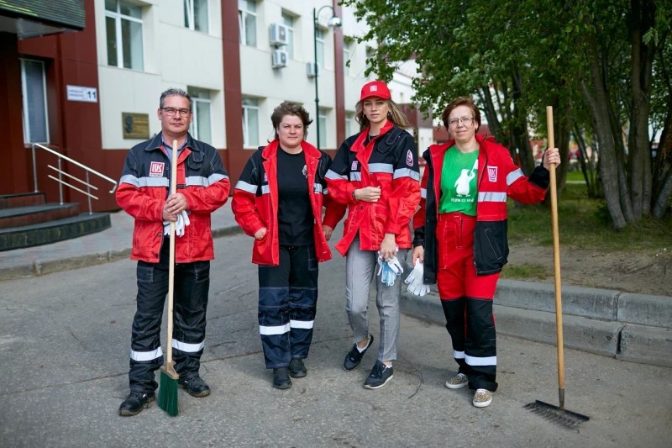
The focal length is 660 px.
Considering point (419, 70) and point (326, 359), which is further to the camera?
point (419, 70)

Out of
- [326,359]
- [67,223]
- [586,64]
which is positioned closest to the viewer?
[326,359]

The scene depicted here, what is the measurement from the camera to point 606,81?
10250 mm

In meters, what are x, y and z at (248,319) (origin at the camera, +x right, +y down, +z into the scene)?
(-0.85, 0.93, 6.41)

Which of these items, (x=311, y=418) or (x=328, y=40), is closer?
(x=311, y=418)

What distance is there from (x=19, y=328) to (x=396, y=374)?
3.60 m

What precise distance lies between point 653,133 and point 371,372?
10.4 meters

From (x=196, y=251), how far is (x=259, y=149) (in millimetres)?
891

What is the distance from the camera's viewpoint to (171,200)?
4082 millimetres

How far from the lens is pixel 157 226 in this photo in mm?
4215

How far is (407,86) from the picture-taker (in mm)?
41406

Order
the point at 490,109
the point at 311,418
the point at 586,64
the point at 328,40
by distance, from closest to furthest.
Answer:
1. the point at 311,418
2. the point at 586,64
3. the point at 490,109
4. the point at 328,40

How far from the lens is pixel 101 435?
3.75 m

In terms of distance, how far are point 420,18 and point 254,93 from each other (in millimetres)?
12083

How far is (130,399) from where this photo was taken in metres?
4.11

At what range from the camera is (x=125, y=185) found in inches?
165

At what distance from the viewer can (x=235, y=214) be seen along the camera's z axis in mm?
4695

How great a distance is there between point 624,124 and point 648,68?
7563 millimetres

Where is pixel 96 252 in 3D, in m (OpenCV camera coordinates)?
(-3.60, 0.43, 9.96)

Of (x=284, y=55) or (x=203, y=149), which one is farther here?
(x=284, y=55)

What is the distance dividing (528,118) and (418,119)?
1088 inches

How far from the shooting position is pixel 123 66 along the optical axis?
16.9m

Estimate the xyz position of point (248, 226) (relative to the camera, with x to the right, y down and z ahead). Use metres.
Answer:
(-0.61, 0.02, 4.57)
